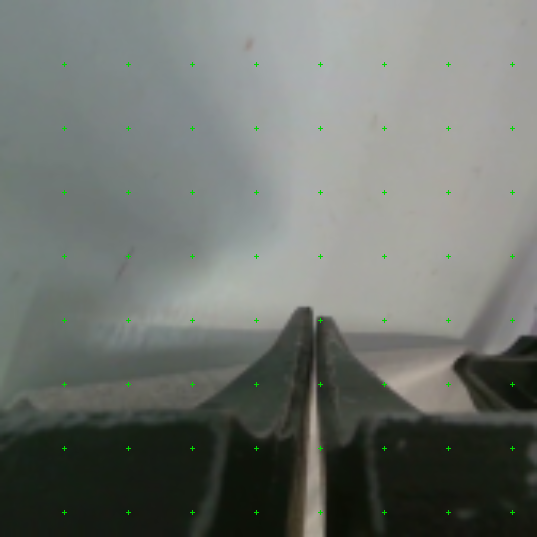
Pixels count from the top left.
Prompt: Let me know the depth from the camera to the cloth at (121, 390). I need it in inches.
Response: The camera's distance to the cloth at (121, 390) comes out to 5.0 in.

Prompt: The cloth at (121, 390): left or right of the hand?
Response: Horizontally, the cloth at (121, 390) is offset from the gripper to the left.

